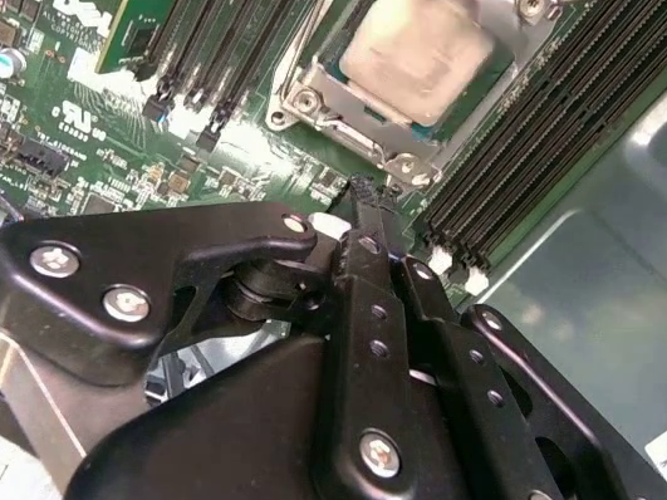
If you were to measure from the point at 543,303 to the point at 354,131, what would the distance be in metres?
0.100

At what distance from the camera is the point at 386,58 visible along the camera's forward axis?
0.170m

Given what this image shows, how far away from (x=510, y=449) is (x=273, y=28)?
0.150 m

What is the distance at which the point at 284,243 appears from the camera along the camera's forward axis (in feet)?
0.347

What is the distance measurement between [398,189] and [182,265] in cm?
13.5

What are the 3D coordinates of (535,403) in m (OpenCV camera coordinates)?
(0.042, 0.032, 0.103)

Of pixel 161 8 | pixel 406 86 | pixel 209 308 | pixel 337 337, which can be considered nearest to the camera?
pixel 337 337

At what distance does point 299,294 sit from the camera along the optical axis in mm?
113

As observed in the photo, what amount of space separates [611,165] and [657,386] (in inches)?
3.65

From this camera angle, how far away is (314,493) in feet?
0.199

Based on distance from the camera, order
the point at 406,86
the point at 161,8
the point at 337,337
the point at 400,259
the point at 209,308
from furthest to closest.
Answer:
the point at 406,86, the point at 161,8, the point at 400,259, the point at 209,308, the point at 337,337

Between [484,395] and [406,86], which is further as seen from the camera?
[406,86]

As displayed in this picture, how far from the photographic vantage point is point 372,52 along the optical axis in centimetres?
16.9

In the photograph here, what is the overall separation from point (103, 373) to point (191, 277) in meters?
0.026

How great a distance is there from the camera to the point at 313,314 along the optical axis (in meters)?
0.110

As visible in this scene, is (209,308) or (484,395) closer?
(484,395)

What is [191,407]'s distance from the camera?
64 millimetres

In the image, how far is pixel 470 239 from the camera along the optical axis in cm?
21.6

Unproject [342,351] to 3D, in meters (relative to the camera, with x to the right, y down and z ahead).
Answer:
(0.001, 0.016, 0.079)

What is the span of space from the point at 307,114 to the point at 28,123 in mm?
107

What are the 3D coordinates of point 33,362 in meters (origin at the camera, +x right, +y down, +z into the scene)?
(-0.039, 0.015, 0.065)

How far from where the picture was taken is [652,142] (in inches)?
7.42

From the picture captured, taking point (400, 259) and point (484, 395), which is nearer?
point (484, 395)
